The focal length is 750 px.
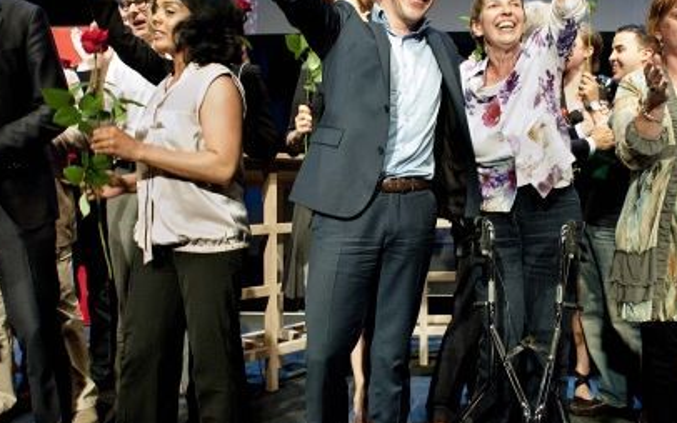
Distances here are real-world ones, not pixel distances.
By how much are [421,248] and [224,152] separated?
26.9 inches

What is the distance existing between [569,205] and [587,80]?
1318 millimetres

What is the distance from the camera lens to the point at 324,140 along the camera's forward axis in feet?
7.52

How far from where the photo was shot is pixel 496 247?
8.49 feet

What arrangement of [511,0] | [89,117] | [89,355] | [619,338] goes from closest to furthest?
[89,117], [511,0], [619,338], [89,355]

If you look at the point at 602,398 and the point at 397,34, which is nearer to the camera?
the point at 397,34

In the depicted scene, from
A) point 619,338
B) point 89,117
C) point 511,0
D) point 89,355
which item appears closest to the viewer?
point 89,117

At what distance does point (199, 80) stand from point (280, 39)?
4.56m

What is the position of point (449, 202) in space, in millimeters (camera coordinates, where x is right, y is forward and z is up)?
(367, 2467, 30)

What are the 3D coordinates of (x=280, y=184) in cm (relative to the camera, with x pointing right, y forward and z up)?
(-32, 419, 15)

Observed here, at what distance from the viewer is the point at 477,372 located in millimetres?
2816

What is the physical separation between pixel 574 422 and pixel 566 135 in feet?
4.70

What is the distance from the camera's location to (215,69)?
2380 mm

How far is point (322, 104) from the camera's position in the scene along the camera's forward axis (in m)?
2.42

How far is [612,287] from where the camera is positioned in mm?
2567

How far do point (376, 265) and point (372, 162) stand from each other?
0.33 meters

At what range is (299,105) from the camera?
12.2 ft

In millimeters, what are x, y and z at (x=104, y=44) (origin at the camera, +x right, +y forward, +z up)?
(-794, 2592, 572)

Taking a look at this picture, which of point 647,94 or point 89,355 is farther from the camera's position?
point 89,355

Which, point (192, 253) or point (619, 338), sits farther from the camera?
point (619, 338)

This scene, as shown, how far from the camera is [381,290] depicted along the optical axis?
2385 mm

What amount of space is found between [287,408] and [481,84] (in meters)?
1.89

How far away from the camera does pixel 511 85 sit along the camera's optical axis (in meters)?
2.70
